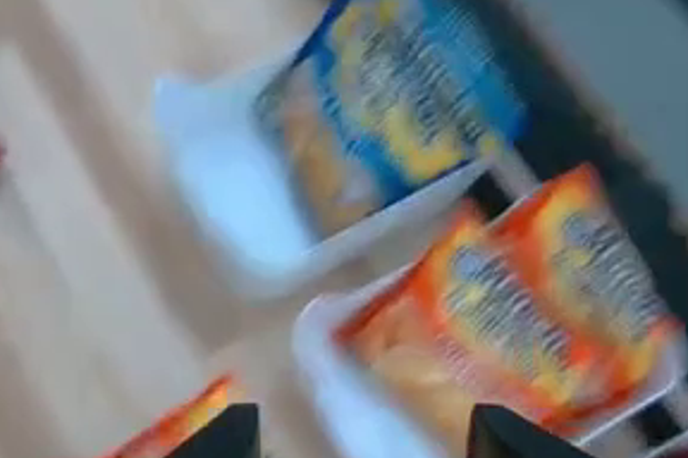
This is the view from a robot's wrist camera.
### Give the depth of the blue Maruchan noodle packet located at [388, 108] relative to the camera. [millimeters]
465

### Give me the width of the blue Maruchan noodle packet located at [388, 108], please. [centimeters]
14.5

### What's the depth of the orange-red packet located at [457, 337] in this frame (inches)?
17.3

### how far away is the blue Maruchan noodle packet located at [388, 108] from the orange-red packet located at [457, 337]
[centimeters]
14.4

